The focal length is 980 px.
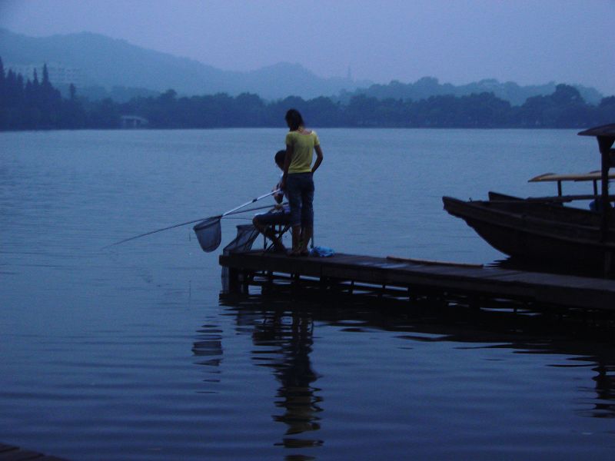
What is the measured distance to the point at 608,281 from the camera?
1254 centimetres

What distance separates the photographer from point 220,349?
428 inches

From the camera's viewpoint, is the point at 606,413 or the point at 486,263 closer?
the point at 606,413

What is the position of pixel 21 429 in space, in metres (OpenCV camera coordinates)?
(-2.23, 1.56, 7.68)

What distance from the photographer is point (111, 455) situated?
23.5 ft

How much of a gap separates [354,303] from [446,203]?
6.04 meters

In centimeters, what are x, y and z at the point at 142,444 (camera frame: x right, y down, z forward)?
(-124, 161, 740)

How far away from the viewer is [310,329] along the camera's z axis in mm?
12242

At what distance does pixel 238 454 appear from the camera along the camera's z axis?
23.8 feet

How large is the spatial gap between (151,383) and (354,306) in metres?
5.23

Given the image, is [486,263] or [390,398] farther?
[486,263]

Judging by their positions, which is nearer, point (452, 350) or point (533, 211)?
point (452, 350)

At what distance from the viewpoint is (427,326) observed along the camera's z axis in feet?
41.0

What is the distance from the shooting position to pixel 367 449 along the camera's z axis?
7355 mm

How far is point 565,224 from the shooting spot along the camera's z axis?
17.4 meters

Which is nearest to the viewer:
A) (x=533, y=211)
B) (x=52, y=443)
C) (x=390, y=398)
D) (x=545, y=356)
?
(x=52, y=443)

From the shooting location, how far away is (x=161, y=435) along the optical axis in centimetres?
762

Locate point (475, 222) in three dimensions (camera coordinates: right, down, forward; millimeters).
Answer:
(3268, -157, 19141)

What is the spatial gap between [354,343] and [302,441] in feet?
12.5

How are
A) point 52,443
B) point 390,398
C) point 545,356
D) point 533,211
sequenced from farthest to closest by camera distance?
point 533,211 → point 545,356 → point 390,398 → point 52,443

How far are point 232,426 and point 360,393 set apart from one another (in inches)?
58.7

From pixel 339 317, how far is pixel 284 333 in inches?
51.3

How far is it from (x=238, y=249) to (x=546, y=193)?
1298 inches
